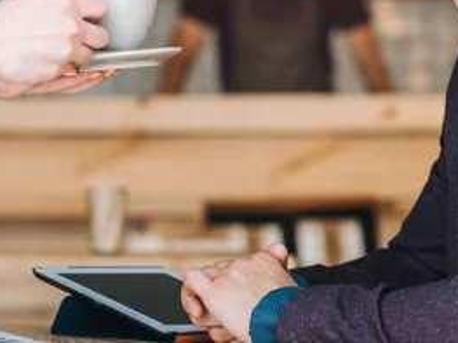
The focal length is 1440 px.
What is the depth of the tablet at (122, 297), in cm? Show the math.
Opposite edges: (55, 267), (202, 333)
Real size ≈ 18.4 cm
Size in the image = √((202 - 55)² + (333 - 267)²) = 161 px
Depth = focal length · real size / size in the image = 1440 · 18.4 / 161 = 164.6 cm
